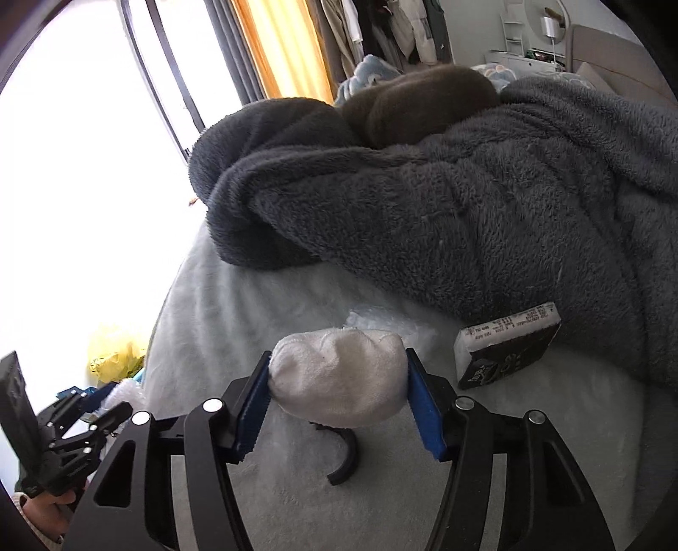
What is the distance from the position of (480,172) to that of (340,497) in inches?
10.26

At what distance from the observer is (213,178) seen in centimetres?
28.0

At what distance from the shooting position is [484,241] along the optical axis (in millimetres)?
160

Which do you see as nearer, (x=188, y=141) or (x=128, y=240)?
(x=128, y=240)

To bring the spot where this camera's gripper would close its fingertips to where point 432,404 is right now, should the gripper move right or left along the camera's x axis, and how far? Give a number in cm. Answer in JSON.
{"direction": "right", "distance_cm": 2.8}

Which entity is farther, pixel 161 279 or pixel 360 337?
pixel 161 279

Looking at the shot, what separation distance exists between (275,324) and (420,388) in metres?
0.174

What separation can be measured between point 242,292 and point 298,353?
194mm

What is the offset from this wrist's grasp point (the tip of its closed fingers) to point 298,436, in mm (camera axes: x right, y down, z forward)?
(-29, 69, 30)

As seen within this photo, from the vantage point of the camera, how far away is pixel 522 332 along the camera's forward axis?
0.414 feet

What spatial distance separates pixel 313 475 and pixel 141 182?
187.4cm

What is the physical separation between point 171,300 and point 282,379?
0.292 meters

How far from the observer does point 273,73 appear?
1.242 metres

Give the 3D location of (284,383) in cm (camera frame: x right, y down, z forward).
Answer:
(-2.2, 3.9, 9.8)

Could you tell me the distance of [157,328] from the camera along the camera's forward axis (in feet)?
0.922

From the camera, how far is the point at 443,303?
0.603ft

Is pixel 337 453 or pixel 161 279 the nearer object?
pixel 337 453

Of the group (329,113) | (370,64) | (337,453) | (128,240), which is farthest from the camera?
(128,240)

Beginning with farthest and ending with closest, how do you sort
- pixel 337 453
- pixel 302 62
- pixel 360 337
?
pixel 302 62 → pixel 337 453 → pixel 360 337

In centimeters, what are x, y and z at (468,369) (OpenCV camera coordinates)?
(8.1, 5.2, 14.3)

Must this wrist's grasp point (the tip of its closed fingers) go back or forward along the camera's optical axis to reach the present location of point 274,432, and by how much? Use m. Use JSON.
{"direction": "forward", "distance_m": 0.033}

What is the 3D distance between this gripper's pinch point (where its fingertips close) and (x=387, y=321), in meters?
0.062

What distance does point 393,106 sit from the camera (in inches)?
9.78

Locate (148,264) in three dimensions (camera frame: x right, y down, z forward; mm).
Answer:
(-1132, -125, 1250)

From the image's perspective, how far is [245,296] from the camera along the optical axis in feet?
0.878

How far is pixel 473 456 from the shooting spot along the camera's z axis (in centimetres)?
4.7

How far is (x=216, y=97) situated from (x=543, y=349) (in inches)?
94.65
